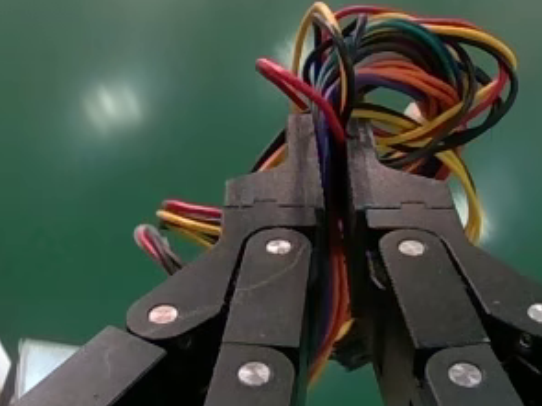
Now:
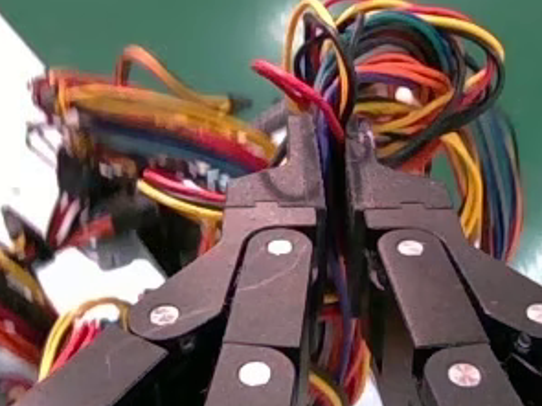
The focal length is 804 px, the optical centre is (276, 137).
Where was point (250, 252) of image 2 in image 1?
on the gripper
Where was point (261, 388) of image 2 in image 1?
on the gripper
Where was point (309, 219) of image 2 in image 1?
on the gripper
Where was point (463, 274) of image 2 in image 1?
on the gripper
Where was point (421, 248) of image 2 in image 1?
on the gripper
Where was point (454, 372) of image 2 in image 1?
on the gripper
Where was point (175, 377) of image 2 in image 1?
on the gripper
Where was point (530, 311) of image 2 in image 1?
on the gripper
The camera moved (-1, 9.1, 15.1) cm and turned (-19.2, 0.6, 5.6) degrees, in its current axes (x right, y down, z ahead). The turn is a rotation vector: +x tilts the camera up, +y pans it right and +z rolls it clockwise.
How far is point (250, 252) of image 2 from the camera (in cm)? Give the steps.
In image 1: it moves with the camera, so can't triangulate
Depth ≈ 11.8 cm
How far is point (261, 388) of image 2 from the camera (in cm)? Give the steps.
In image 1: it moves with the camera, so can't triangulate
Depth ≈ 8.8 cm
